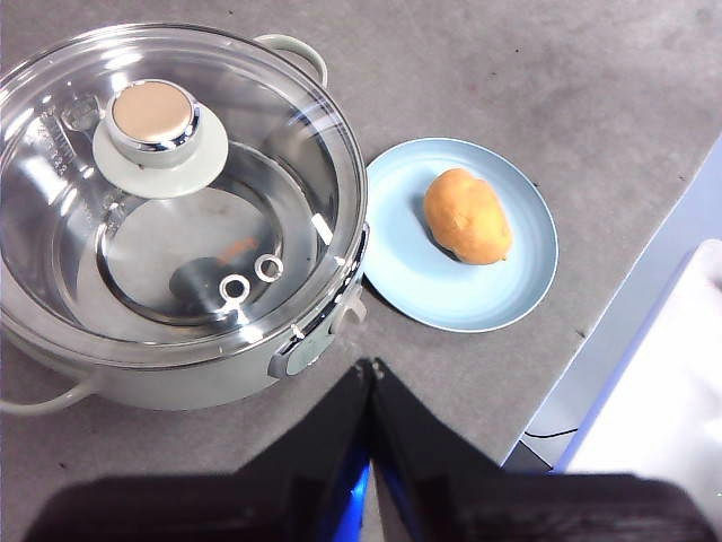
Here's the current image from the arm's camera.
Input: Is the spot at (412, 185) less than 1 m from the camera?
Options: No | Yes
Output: Yes
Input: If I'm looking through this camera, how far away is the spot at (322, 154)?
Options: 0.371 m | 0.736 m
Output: 0.371 m
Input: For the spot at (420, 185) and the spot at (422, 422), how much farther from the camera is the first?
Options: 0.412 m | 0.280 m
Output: 0.412 m
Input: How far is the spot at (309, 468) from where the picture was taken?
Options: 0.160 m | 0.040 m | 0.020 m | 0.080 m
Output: 0.080 m
